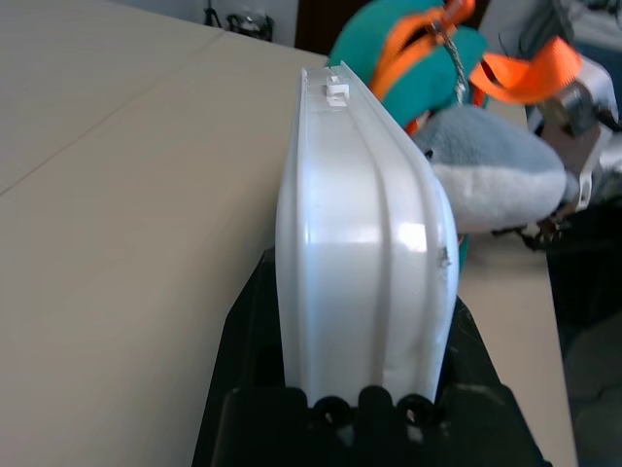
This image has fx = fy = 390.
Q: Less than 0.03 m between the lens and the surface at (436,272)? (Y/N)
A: N
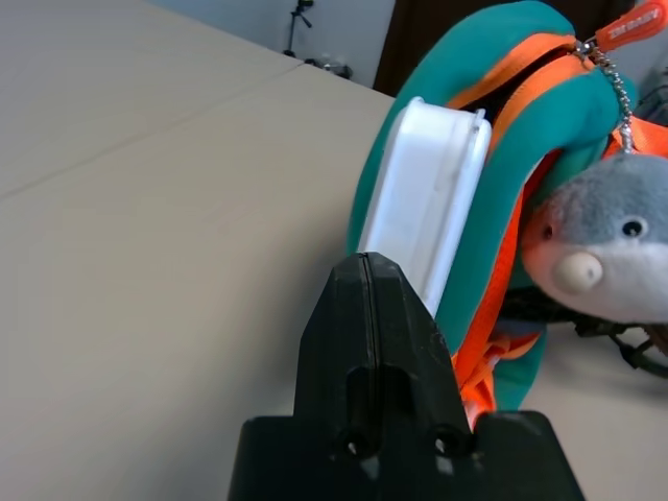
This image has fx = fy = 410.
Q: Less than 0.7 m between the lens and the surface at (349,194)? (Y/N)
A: Y
